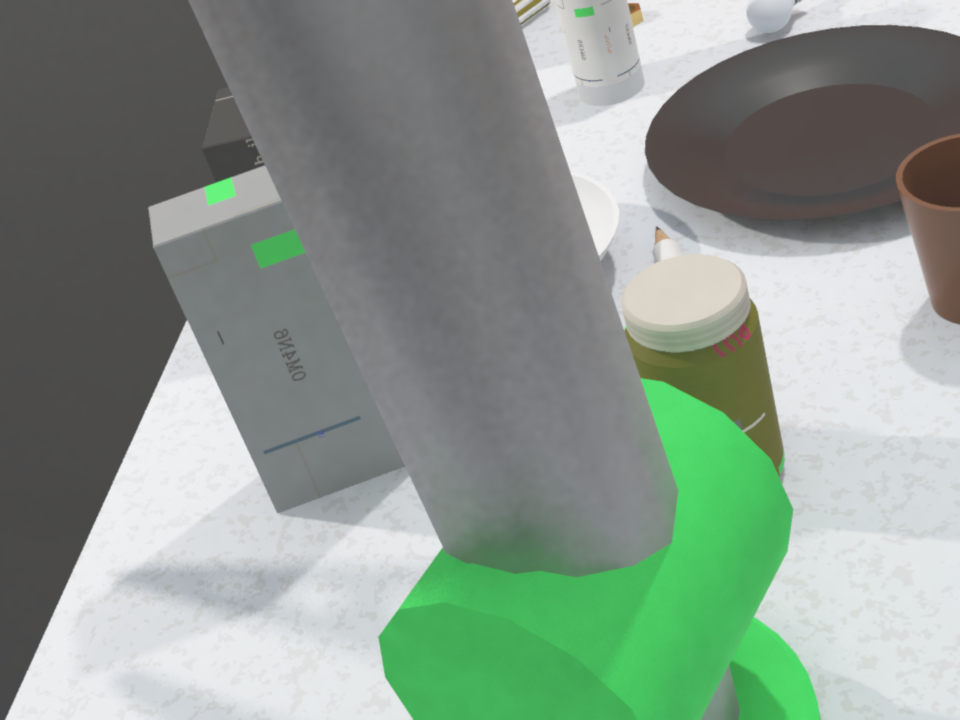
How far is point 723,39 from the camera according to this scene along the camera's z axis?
107.5cm

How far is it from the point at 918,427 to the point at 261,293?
0.316m

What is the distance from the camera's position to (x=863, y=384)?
753mm

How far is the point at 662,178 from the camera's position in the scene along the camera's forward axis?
35.97 inches

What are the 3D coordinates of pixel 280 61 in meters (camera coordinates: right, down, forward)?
(-0.050, -0.075, 0.386)

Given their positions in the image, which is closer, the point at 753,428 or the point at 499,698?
the point at 499,698

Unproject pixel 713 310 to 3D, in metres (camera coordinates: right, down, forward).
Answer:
(0.099, -0.021, 0.648)

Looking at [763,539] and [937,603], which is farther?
[937,603]

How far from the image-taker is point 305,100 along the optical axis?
0.391m

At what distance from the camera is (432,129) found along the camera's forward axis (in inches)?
15.62

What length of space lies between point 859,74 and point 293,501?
0.463 metres

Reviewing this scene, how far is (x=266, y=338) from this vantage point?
0.733 metres

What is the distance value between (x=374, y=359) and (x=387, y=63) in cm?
9.8

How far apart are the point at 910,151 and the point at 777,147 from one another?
0.082 metres

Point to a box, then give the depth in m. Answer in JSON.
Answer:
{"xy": [271, 339], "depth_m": 0.734}

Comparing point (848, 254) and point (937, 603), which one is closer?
point (937, 603)

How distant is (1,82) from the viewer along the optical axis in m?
3.622

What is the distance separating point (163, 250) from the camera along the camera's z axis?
69.5 centimetres
